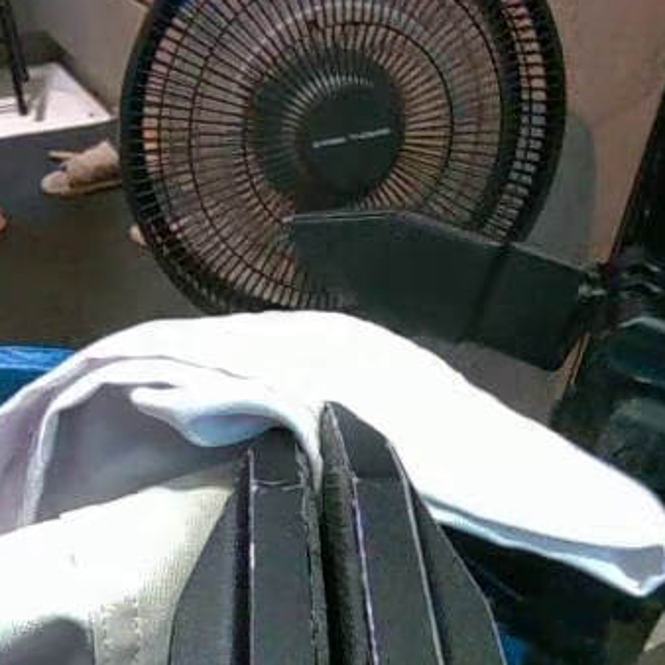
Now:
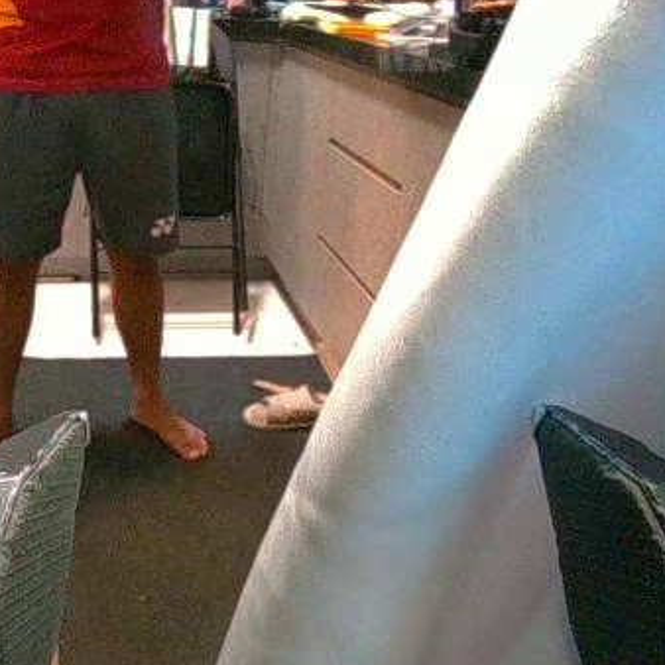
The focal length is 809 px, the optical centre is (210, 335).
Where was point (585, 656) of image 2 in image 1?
on the gripper
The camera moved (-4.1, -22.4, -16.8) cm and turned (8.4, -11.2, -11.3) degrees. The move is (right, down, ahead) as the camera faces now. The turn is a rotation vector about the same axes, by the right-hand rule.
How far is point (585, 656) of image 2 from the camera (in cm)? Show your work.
Same point in image 1: it moves with the camera, so can't triangulate
Depth by eye ≈ 9.3 cm
